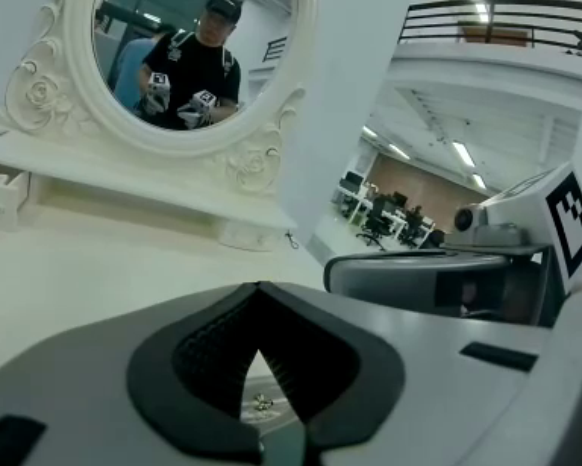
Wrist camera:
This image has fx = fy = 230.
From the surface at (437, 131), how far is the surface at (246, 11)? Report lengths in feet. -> 14 ft
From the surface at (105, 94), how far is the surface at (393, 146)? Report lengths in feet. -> 17 ft
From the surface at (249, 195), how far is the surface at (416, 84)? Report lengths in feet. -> 9 ft
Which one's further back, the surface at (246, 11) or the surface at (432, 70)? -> the surface at (432, 70)
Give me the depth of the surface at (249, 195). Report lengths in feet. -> 2 ft
